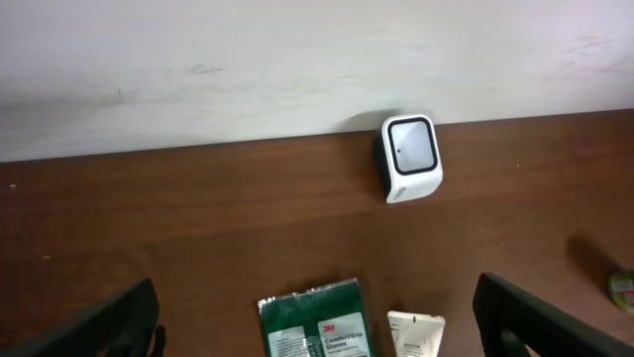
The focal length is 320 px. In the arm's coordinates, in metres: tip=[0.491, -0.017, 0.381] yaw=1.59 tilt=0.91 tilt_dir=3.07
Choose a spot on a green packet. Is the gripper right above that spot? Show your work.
Green packet: pixel (313, 320)
Where the gripper would land: (283, 323)
Gap right in the picture ~ 0.040 m
Gap up in the picture ~ 0.004 m
Picture right, in the arm's axes = (cos(yaw), sin(yaw)) = (cos(1.59), sin(1.59)) = (-0.019, 1.000)
Picture up, in the arm's axes = (-sin(yaw), cos(yaw)) = (-1.000, -0.019)
Move = gap right * picture right + gap up * picture up = 0.040 * (-0.019, 1.000) + 0.004 * (-1.000, -0.019) = (-0.005, 0.040) m
Target = tip + move = (0.491, -0.017) + (-0.005, 0.040) = (0.486, 0.023) m
Distance to move = sqrt((-0.005)**2 + 0.040**2) = 0.040 m
Lined up (within 0.02 m)? 0.040 >= 0.02, so no
